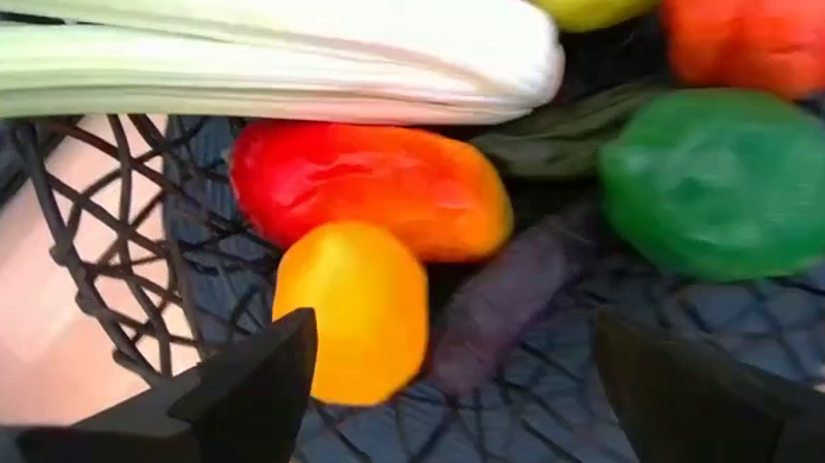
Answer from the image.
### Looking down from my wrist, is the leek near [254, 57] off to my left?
yes

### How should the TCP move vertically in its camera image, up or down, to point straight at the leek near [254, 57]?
Up, in the image.

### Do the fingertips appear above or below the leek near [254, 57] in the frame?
The fingertips appear below the leek near [254, 57] in the frame.

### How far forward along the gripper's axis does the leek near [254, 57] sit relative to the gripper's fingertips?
0.047 m.

